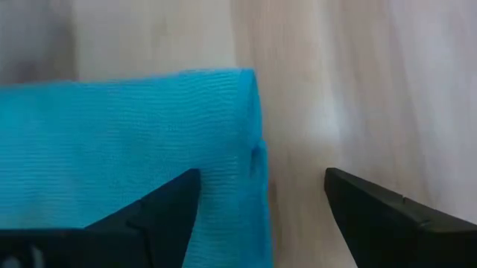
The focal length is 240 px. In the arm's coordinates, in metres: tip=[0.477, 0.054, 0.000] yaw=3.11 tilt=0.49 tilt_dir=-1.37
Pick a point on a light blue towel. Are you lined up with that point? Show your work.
Light blue towel: pixel (101, 138)
Going straight down, the gripper lands at: (263, 175)
Error right in the image ≈ -0.080 m
Error up in the image ≈ 0.017 m
Image right, in the arm's axes = (cos(yaw), sin(yaw)) = (cos(3.11), sin(3.11)) = (-1.000, 0.032)
Image up, in the arm's axes = (-sin(yaw), cos(yaw)) = (-0.032, -1.000)
Move = error right × image right + error up × image up = -0.080 × (-1.000, 0.032) + 0.017 × (-0.032, -1.000) = (0.079, -0.020) m
Target = tip + move = (0.477, 0.054) + (0.079, -0.020) = (0.556, 0.034) m
Length of the move = √(0.079² + (-0.020)²) = 0.081 m
Lined up (within 0.02 m)? 0.081 ≥ 0.02, so no
